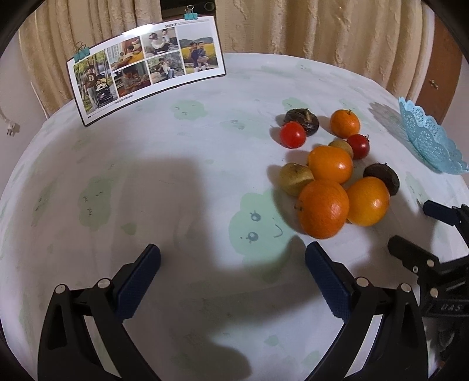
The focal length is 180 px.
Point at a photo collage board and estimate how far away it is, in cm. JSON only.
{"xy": [152, 58], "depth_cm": 22.9}
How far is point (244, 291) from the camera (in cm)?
9.9
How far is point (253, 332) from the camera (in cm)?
8.3
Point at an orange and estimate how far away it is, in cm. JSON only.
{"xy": [328, 163], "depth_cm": 12.4}
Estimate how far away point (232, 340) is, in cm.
8.1
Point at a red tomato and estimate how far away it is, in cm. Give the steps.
Location: (292, 132)
Edges: (285, 123), (299, 147)
Size in the image = √((299 − 285)² + (147 − 123)²) = 28 px
True size ≈ 2.7 cm
Distance from the camera = focal length × true size ÷ size in the image = 180 × 2.7 ÷ 28 = 17.4 cm
